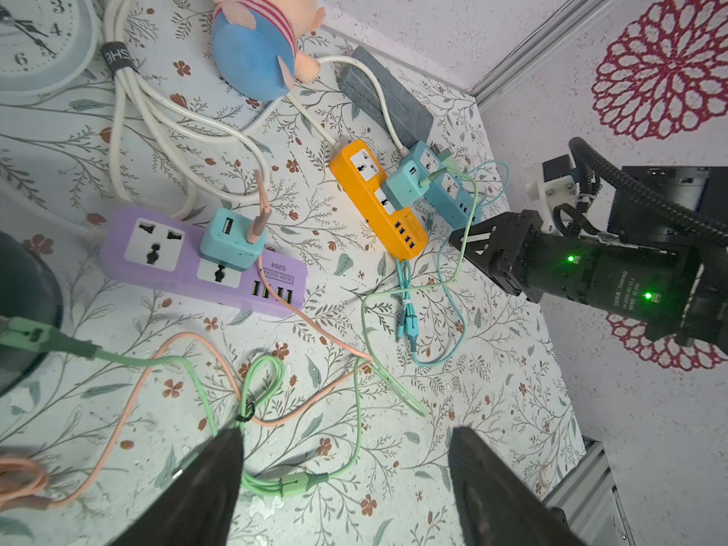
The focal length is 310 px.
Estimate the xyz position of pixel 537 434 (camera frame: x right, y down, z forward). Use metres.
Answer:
(0.268, 0.236, 0.487)

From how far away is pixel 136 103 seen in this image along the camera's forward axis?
245 mm

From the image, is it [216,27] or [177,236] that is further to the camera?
[216,27]

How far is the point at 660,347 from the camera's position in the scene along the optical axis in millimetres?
533

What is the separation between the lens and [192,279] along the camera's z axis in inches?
9.15

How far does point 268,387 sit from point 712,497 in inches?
27.54

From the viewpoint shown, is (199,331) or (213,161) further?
(213,161)

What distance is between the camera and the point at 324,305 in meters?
0.33

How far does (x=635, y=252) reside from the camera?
0.27 meters

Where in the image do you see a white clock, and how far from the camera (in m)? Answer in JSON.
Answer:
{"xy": [9, 37], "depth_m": 0.183}

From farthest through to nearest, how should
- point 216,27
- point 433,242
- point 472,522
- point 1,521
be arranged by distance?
1. point 433,242
2. point 216,27
3. point 1,521
4. point 472,522

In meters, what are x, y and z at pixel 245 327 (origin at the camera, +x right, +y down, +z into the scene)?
(-0.109, 0.047, 0.276)

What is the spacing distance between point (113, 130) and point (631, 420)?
83.4 centimetres

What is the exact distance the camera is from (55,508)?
18.4 cm

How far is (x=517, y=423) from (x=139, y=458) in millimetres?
473

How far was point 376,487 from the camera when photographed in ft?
1.02

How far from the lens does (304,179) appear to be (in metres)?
0.36

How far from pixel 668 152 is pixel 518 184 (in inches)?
9.55
